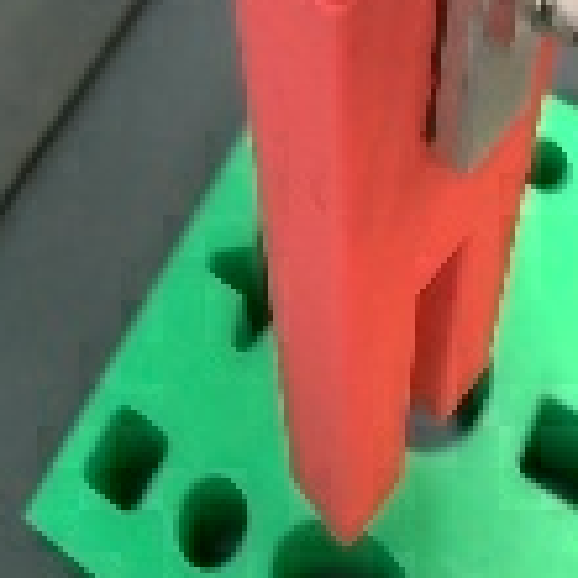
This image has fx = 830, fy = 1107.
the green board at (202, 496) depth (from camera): 322 millimetres
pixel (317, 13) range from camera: 113 millimetres
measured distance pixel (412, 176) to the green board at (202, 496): 196 millimetres
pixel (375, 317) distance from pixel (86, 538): 179 millimetres
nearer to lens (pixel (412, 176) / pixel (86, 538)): pixel (412, 176)
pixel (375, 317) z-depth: 171 millimetres
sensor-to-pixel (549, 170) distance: 367 millimetres
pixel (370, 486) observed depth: 231 millimetres
